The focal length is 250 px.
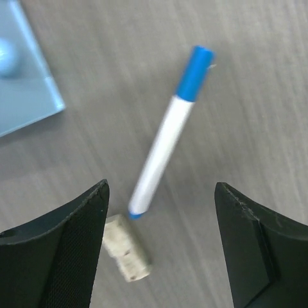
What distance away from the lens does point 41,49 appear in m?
0.169

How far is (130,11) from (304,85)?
10.8 cm

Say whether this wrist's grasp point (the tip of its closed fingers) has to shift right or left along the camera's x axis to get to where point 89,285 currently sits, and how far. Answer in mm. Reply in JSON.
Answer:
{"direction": "left", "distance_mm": 34}

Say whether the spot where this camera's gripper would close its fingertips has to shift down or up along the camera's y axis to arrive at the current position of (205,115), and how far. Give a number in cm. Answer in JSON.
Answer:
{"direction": "up", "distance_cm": 4.3}

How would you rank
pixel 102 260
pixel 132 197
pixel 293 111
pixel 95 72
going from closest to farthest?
pixel 293 111
pixel 95 72
pixel 132 197
pixel 102 260

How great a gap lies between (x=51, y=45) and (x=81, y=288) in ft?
0.475

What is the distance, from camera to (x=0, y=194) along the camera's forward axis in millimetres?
222

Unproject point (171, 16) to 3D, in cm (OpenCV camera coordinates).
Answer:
(1.0, -7.8, 14.2)

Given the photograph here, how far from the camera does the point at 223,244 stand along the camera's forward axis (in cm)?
12.7

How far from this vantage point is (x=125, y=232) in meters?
0.192

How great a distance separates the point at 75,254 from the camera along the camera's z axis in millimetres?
94

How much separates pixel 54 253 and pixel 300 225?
0.258ft

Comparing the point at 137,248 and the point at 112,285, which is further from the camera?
the point at 112,285

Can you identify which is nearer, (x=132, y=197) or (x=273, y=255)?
(x=273, y=255)

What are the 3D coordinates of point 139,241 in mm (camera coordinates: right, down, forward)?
(-11, 70, 201)

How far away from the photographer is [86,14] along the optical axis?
154mm

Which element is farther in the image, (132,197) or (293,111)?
(132,197)

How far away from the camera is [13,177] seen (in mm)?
212

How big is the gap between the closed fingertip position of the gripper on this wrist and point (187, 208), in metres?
0.041

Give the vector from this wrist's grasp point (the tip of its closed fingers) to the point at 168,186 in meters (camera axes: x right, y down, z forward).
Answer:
(0.004, 0.004, 0.029)

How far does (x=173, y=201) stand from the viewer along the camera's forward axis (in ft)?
0.593

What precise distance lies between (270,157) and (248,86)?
0.152 feet

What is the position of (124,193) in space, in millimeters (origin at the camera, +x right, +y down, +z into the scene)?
(-21, 29, 189)

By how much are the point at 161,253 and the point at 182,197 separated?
0.054 metres

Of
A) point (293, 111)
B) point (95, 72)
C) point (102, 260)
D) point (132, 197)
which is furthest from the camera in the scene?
point (102, 260)

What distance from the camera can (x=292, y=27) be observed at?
12.8cm
